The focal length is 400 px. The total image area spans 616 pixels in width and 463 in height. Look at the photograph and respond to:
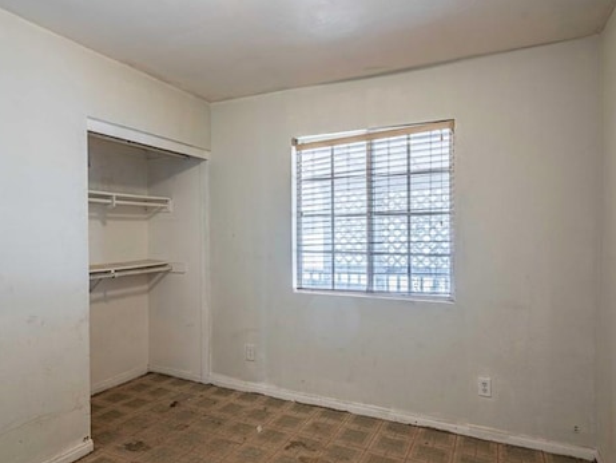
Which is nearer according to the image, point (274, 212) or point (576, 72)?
point (576, 72)

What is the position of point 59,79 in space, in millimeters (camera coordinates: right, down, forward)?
(-1432, -872, 2246)

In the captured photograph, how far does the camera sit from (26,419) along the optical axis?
205 cm

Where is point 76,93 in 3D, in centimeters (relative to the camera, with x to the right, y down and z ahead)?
(-138, -83, 234)

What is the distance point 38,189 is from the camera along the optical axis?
2.13 m

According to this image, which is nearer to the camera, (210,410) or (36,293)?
(36,293)

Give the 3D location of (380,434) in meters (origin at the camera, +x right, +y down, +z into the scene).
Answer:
(0.47, 1.33, 2.59)

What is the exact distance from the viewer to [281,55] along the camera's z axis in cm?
254

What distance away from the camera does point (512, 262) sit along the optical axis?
97.5 inches

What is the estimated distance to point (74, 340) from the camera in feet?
7.56

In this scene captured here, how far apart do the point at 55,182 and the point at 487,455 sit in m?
2.96

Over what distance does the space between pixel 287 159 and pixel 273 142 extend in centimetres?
20

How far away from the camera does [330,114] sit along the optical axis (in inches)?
119

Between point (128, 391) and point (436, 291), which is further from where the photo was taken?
point (128, 391)

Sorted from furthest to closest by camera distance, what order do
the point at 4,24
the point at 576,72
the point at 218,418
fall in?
the point at 218,418
the point at 576,72
the point at 4,24

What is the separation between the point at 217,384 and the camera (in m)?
3.40

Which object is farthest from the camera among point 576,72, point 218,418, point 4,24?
point 218,418

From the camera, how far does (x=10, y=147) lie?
6.58 feet

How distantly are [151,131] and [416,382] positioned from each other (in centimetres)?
259

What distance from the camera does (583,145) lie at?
2.32 metres

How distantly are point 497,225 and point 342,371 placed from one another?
1.50m

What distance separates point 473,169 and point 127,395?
3145mm

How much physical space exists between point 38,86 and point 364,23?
181 cm
